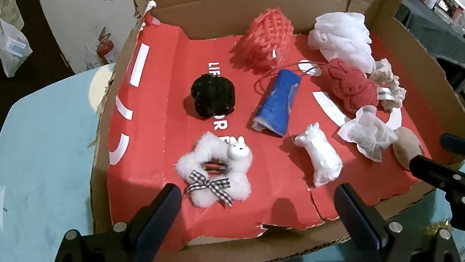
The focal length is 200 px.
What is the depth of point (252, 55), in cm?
21.1
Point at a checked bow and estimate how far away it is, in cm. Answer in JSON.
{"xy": [210, 184], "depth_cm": 13.8}
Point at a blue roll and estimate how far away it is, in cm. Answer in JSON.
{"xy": [277, 101], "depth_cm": 17.9}
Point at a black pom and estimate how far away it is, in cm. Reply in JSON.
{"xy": [212, 95], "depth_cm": 16.4}
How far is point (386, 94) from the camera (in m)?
0.189
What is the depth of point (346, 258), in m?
0.131
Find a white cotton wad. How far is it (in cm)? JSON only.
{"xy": [319, 154], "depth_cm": 15.0}
